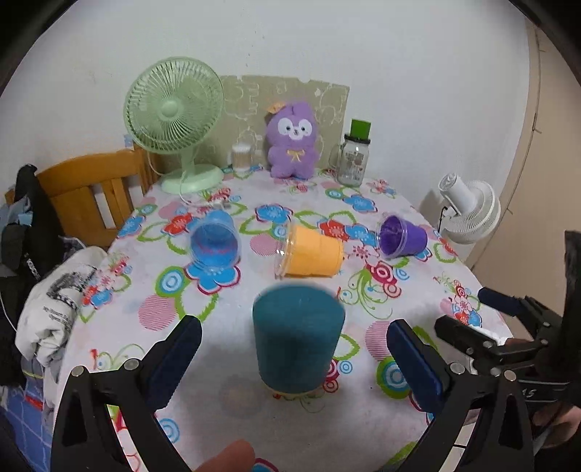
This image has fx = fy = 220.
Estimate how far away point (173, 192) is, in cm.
48.0
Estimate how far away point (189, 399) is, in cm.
17.1
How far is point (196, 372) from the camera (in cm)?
19.6
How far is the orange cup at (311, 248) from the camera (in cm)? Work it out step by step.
Actual size ≈ 6.2 cm
Edge pixels: (303, 276), (317, 231)
Apparent size = sqrt((317 - 303)^2 + (276 - 231)^2) = 47 px
Depth = focal length * actual size / apparent size = 220 * 6.2 / 47 = 29.0 cm
